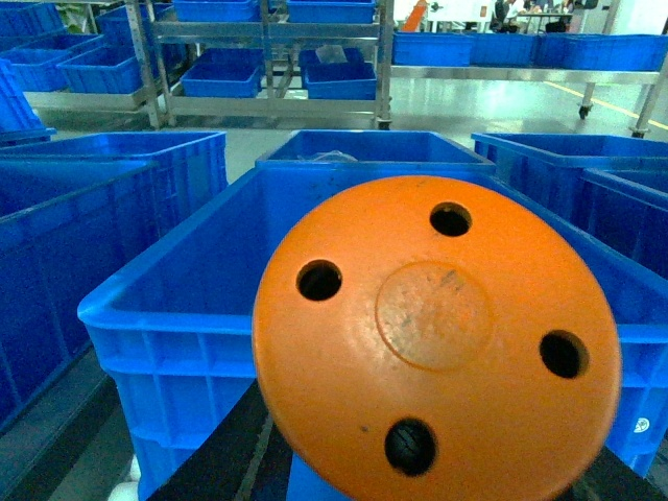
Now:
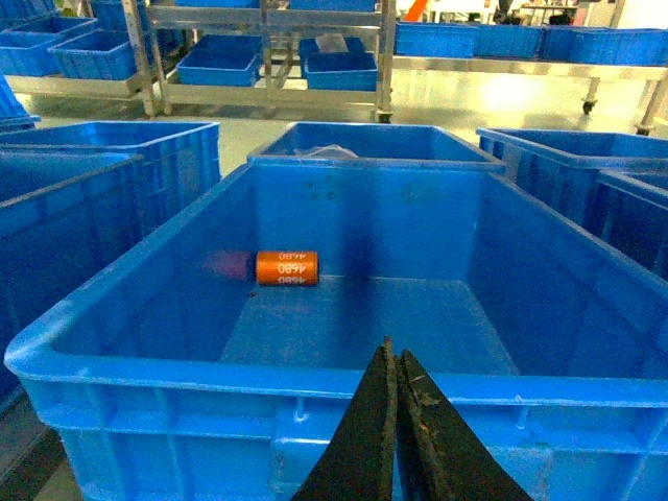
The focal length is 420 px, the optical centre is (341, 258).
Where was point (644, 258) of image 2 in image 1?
[625, 248]
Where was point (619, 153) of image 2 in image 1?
[607, 154]
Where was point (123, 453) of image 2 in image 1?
[169, 394]
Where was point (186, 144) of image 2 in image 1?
[195, 152]
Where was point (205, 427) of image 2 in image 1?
[237, 369]
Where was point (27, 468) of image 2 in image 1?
[71, 433]
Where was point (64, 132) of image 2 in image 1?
[79, 143]
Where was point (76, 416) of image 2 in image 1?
[132, 363]
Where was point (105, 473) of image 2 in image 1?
[153, 414]
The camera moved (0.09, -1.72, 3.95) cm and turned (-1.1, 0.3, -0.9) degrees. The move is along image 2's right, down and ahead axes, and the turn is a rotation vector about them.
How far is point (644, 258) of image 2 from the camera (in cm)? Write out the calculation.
In image 1: (625, 248)
Lens distortion: small
Corrected for the turn = (625, 248) rotated by (1.1, -0.3, 0.9) degrees = (622, 244)
Shift in x = 622 - 644 = -22 px
Pixels from centre = 622 - 341 = 281 px
Depth = (focal length * move right - pixels from centre * move ahead) / shift = (420 * 0.09 - 281 * 3.95) / (-22) = (37.8 - 1109.95) / (-22) = -1072.15 / (-22) = 48.7 cm
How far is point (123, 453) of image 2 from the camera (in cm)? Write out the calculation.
In image 1: (169, 394)
Lens distortion: small
Corrected for the turn = (169, 394) rotated by (1.1, -0.3, 0.9) degrees = (165, 383)
Shift in y = 383 - 453 = -70 px
Pixels from centre = 383 - 258 = 125 px
Depth = (focal length * move down - pixels from centre * move ahead) / shift = (420 * (-1.72) - 125 * 3.95) / (-70) = (-722.4 - 493.75) / (-70) = -1216.15 / (-70) = 17.4 cm
